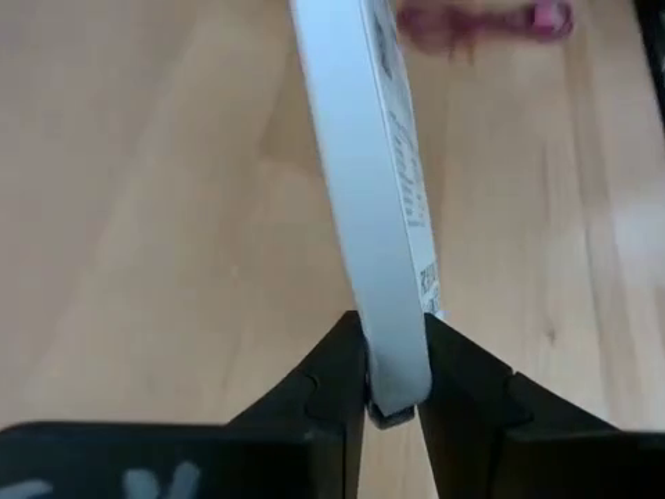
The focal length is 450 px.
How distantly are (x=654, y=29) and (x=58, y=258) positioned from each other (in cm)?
49.4

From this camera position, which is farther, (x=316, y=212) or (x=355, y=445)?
(x=316, y=212)

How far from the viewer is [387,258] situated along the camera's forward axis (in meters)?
0.087

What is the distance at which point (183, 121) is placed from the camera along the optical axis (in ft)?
0.657

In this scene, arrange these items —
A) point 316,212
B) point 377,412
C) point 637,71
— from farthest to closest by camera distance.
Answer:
point 637,71 > point 316,212 > point 377,412

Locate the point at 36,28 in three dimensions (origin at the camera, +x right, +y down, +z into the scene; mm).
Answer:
(-129, -96, 195)

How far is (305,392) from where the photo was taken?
0.214 ft

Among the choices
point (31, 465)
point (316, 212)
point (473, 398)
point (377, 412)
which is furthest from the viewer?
point (316, 212)

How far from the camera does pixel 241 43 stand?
23.1 cm

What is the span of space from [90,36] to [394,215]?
7.50 inches

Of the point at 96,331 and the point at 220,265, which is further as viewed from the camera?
the point at 220,265

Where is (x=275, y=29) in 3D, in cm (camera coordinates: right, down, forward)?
(-3.1, -11.8, 24.2)

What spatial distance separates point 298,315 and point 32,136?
0.126 meters

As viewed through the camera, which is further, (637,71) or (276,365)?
(637,71)

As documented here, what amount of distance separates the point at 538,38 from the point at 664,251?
174mm

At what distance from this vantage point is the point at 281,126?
0.217 meters

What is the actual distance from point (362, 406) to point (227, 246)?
4.57 inches

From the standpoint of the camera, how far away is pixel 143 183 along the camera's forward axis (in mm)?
182

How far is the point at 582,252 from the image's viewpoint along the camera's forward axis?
0.826ft

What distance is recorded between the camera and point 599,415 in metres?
0.210

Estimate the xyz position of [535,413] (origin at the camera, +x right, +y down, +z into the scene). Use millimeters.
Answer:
(27, 22, 60)

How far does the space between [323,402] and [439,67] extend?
261 mm

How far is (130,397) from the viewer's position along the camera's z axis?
0.150 m
